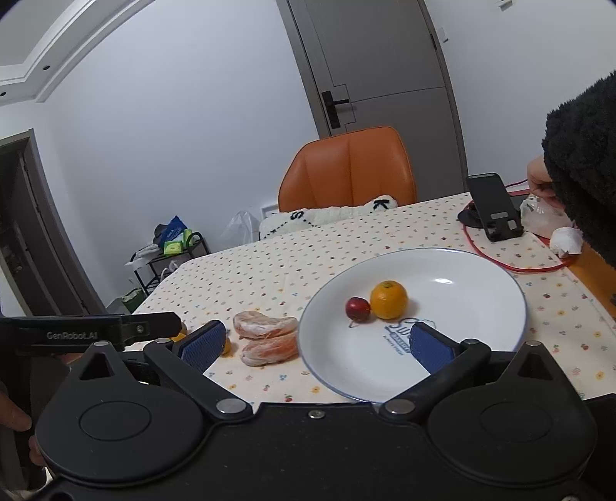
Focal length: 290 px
(1) which is nearer, point <461, 56> or point <230, 171>
Solution: point <461, 56>
(2) which is nearer, point <330, 17> or point <358, 291>
Solution: point <358, 291>
(3) which is nearer, point <270, 94> or point <399, 172>
Solution: point <399, 172>
(4) How far from the camera would you say point <204, 296> is? In metres, please.
Solution: 0.47
(5) What's the straight distance from point <461, 56> over to point <230, 171>? In metres, please.
Solution: 1.61
